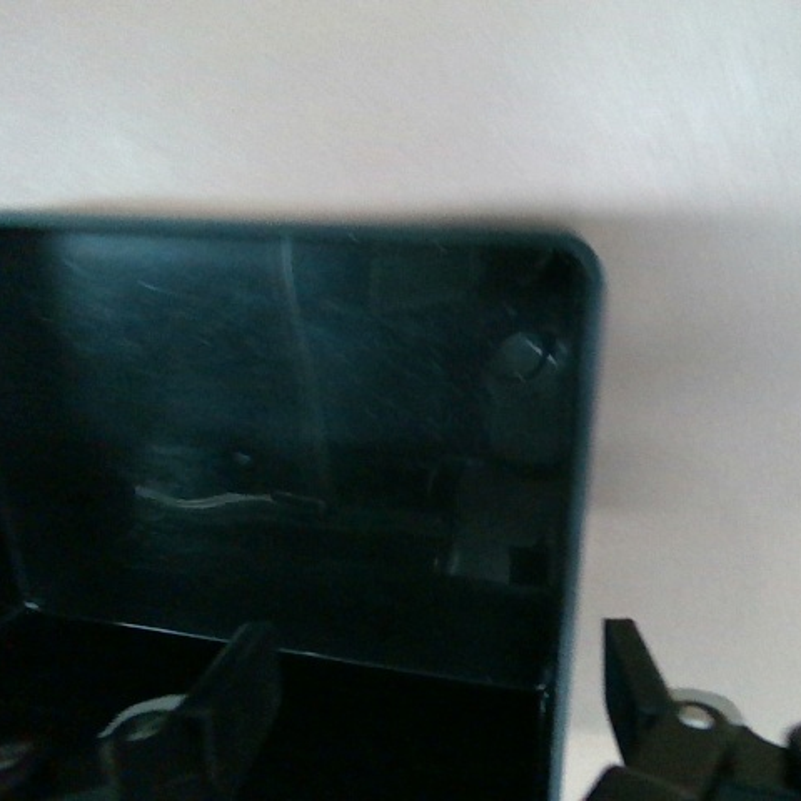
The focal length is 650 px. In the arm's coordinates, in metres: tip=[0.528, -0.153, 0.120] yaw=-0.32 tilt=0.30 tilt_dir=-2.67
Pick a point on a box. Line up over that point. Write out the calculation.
Box: pixel (281, 419)
Going straight down, the gripper lands at: (507, 472)
Error right in the image ≈ -0.095 m
Error up in the image ≈ 0.017 m
Image right, in the arm's axes = (cos(yaw), sin(yaw)) = (cos(-0.32), sin(-0.32)) = (0.949, -0.315)
Image up, in the arm's axes = (-sin(yaw), cos(yaw)) = (0.315, 0.949)
Move = error right · image right + error up · image up = -0.095 · (0.949, -0.315) + 0.017 · (0.315, 0.949) = (-0.085, 0.046) m
Goal = tip + move = (0.528, -0.153) + (-0.085, 0.046) = (0.443, -0.107) m
Length of the move = √((-0.085)² + 0.046²) = 0.097 m
Lined up before moving (within 0.02 m)? 0.097 ≥ 0.02, so no
